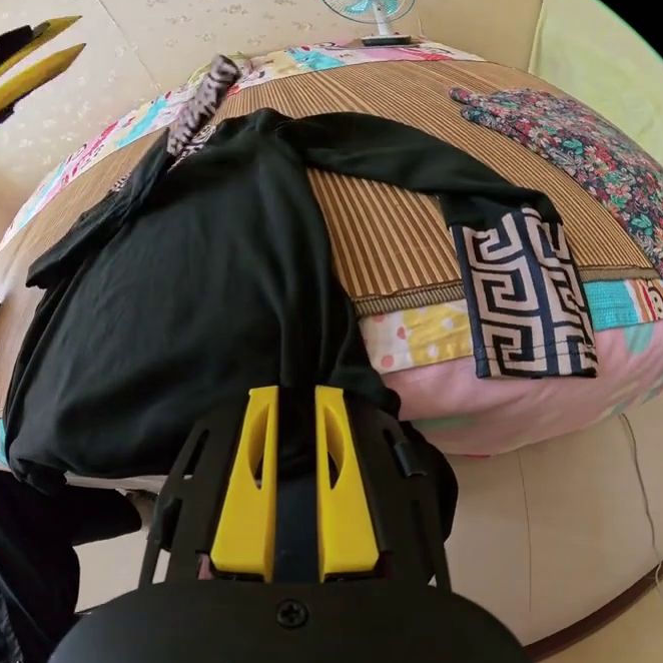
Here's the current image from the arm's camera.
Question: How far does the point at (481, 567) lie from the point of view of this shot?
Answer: Around 60.8 cm.

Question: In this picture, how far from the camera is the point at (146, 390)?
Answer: The camera is 19.9 cm from the point at (146, 390).

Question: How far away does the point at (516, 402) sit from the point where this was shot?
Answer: Maybe 21.2 cm.

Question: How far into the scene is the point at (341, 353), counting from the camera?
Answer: It's roughly 19.8 cm from the lens.

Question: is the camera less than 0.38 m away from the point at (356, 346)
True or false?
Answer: true

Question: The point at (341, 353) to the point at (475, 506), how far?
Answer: It comes to 85.6 cm.

